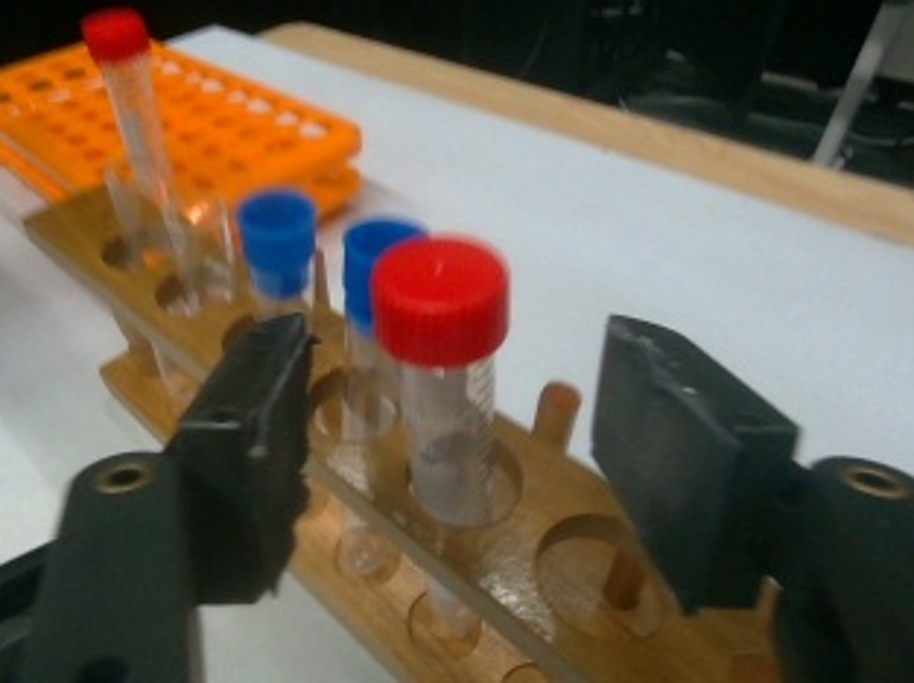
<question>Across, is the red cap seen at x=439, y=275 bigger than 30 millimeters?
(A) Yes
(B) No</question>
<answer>B</answer>
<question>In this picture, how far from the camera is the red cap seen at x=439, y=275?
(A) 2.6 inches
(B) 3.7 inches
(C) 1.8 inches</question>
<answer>B</answer>
